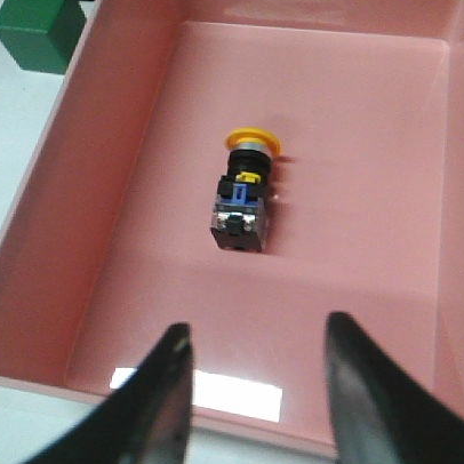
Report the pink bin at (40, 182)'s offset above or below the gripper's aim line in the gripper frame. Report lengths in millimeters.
down by 22

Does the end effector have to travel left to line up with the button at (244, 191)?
yes

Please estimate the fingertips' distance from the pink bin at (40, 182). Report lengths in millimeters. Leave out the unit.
223

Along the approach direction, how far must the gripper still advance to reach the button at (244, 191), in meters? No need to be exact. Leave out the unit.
0.23

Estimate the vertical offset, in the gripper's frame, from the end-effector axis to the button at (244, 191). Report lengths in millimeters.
down by 42

